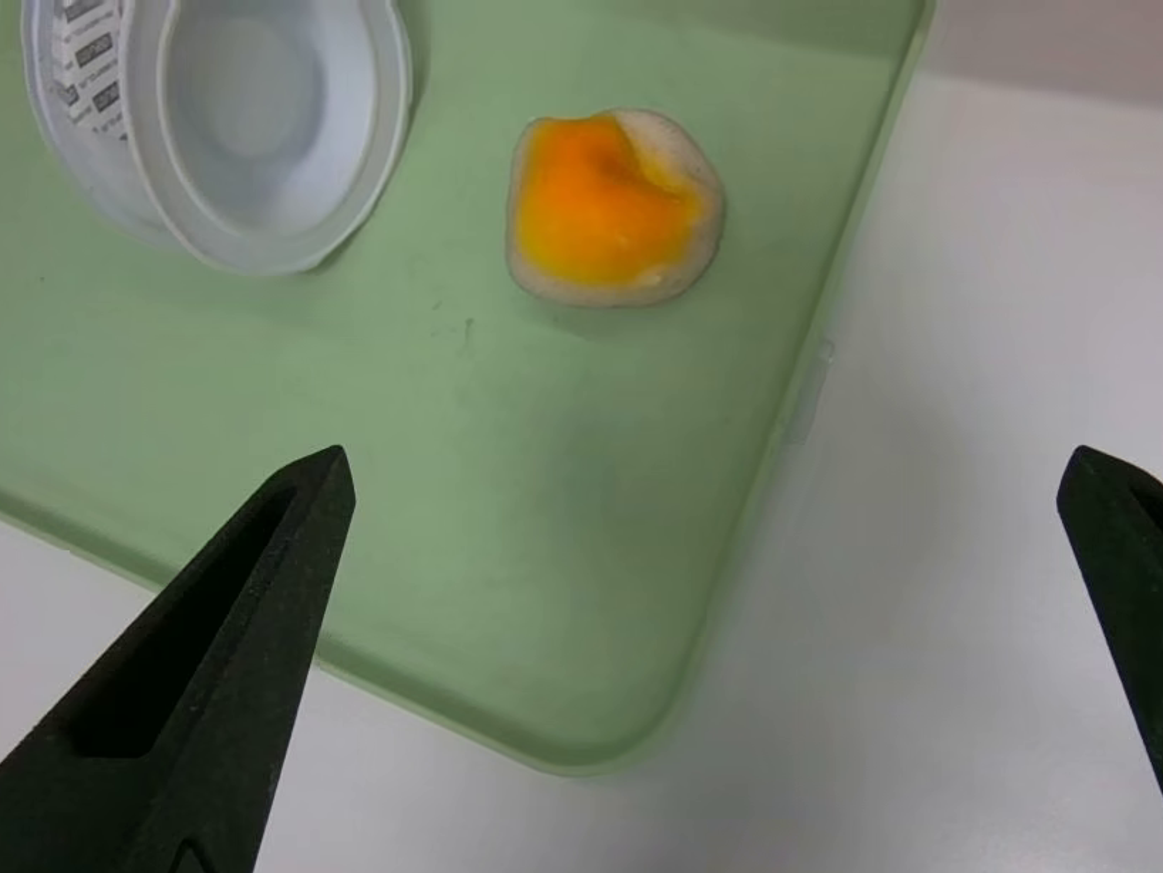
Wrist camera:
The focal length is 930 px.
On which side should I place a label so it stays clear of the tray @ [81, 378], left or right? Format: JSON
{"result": "right"}
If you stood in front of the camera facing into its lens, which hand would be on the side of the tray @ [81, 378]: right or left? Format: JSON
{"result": "right"}
